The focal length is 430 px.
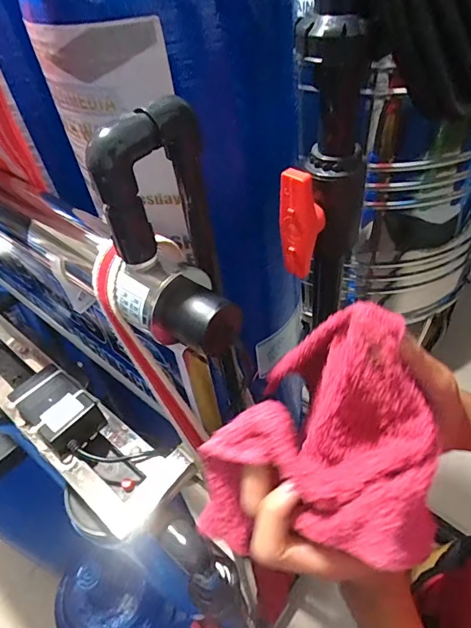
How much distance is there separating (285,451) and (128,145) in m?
0.202

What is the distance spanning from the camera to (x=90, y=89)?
1.173 feet

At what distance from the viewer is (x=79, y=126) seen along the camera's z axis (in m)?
0.397

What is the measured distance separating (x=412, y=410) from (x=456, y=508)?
42.4cm

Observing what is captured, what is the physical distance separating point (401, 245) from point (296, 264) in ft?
5.694

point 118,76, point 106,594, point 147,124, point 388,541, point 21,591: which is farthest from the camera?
point 21,591

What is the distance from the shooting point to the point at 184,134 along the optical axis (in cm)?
29.2

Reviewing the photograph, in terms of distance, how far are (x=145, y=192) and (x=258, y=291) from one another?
237mm

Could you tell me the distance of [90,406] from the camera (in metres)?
0.472

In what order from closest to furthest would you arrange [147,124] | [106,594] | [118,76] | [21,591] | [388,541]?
[388,541] → [147,124] → [118,76] → [106,594] → [21,591]

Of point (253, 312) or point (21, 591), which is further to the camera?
point (21, 591)

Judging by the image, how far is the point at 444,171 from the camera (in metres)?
1.069

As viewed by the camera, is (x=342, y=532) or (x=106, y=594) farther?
(x=106, y=594)

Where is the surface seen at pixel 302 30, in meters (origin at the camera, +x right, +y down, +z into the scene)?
(0.047, -0.198, 0.297)

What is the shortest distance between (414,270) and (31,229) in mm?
1178

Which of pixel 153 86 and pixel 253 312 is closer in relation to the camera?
pixel 153 86

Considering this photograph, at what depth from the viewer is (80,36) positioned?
0.326 metres

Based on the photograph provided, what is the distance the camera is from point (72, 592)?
0.928 metres

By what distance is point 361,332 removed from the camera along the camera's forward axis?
0.243 meters

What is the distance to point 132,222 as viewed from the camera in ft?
0.928

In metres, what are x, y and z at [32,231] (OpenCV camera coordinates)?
(-0.187, -0.076, 0.393)

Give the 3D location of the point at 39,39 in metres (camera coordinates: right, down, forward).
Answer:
(-0.165, -0.231, 0.359)

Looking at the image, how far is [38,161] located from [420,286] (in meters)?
1.142
